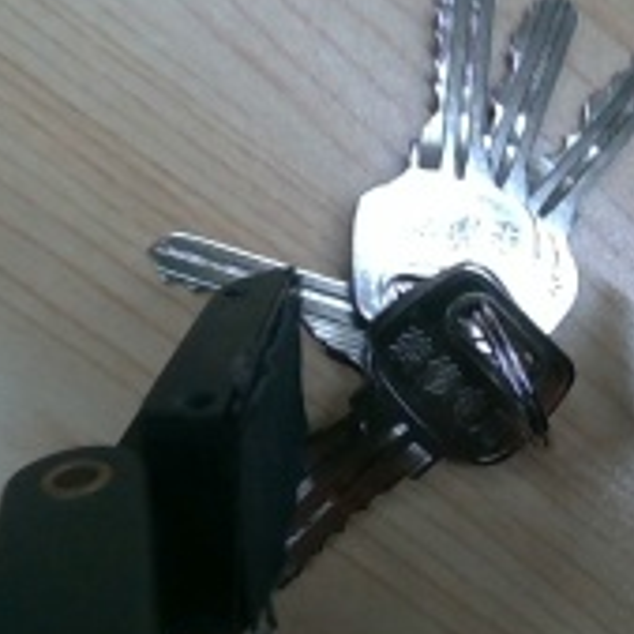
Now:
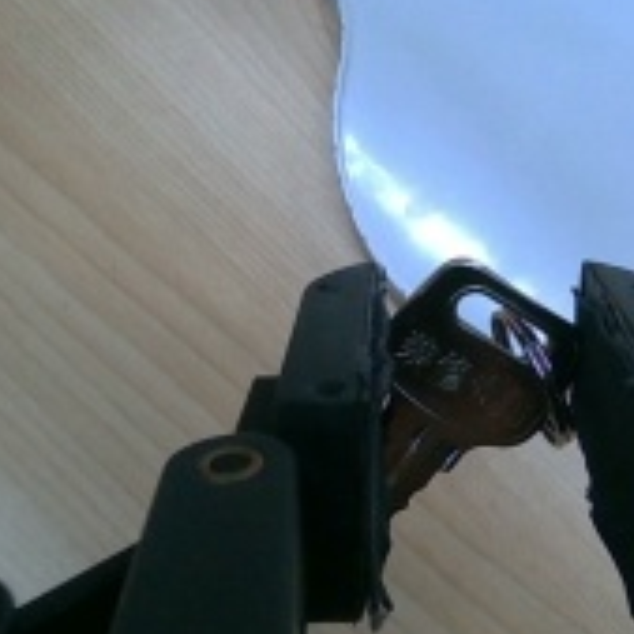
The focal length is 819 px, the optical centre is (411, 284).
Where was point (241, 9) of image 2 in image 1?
out of view
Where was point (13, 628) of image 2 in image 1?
on the gripper
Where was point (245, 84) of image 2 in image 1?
out of view
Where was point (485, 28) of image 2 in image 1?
out of view
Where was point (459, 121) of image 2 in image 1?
out of view
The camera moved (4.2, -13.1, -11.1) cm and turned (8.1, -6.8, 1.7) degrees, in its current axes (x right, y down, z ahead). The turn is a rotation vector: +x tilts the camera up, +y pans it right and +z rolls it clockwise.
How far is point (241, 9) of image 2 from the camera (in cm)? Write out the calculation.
Same point in image 1: out of view, so can't triangulate
Depth ≈ 27.5 cm
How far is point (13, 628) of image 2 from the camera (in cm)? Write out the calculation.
Same point in image 1: it moves with the camera, so can't triangulate
Depth ≈ 5.8 cm
